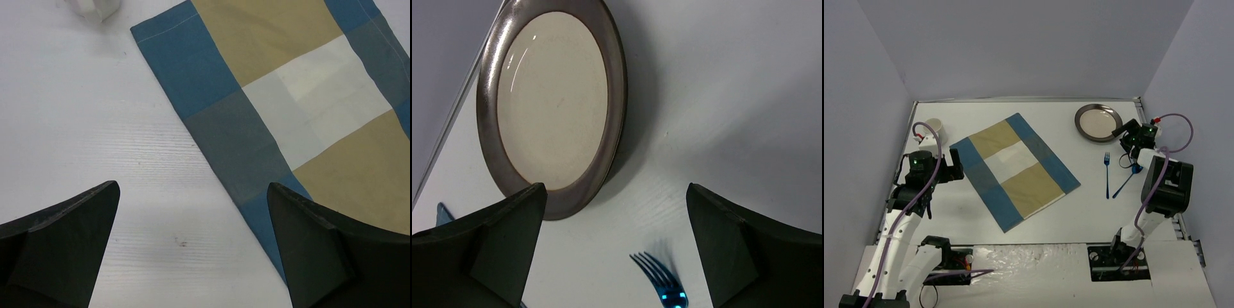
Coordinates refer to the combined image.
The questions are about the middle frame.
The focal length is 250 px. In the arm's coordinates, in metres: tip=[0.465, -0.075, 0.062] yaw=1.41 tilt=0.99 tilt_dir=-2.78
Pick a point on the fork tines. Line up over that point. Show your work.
Fork tines: at (662, 279)
Where the gripper would land: (661, 176)
Gap right in the picture: about 0.003 m
Gap up in the picture: about -0.081 m
Picture right, in the arm's axes = (cos(yaw), sin(yaw)) = (cos(1.41), sin(1.41)) = (0.160, 0.987)
Picture up, in the arm's axes = (-sin(yaw), cos(yaw)) = (-0.987, 0.160)
Move = gap right * picture right + gap up * picture up = 0.003 * (0.160, 0.987) + (-0.081) * (-0.987, 0.160) = (0.080, -0.010) m
Goal = tip + move = (0.465, -0.075) + (0.080, -0.010) = (0.545, -0.085) m
Distance to move = sqrt(0.080^2 + (-0.010)^2) = 0.081 m
Lined up already (within 0.02 m)? 0.081 >= 0.02, so no
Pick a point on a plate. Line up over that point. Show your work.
Plate: at (550, 102)
Where the gripper would land: (661, 176)
Gap right in the picture: about -0.131 m
Gap up in the picture: about 0.069 m
Picture right, in the arm's axes = (cos(yaw), sin(yaw)) = (cos(1.41), sin(1.41)) = (0.160, 0.987)
Picture up, in the arm's axes = (-sin(yaw), cos(yaw)) = (-0.987, 0.160)
Move = gap right * picture right + gap up * picture up = -0.131 * (0.160, 0.987) + 0.069 * (-0.987, 0.160) = (-0.089, -0.118) m
Goal = tip + move = (0.465, -0.075) + (-0.089, -0.118) = (0.376, -0.193) m
Distance to move = sqrt((-0.089)^2 + (-0.118)^2) = 0.148 m
Lined up already (within 0.02 m)? 0.148 >= 0.02, so no
